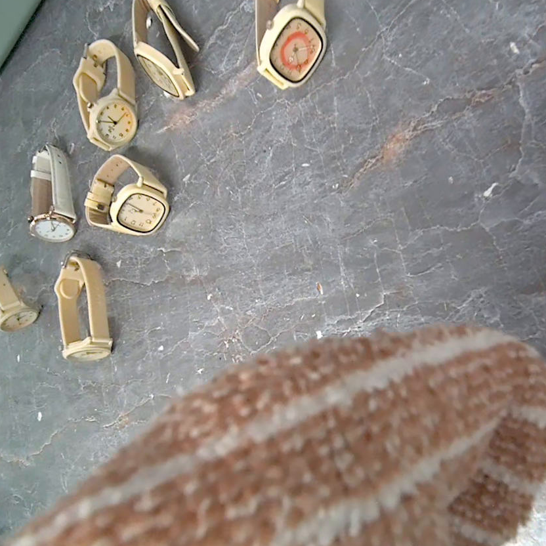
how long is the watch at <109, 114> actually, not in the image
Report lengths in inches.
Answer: 3.2 inches.
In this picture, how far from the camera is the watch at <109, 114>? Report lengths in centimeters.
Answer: 31.5 centimeters.
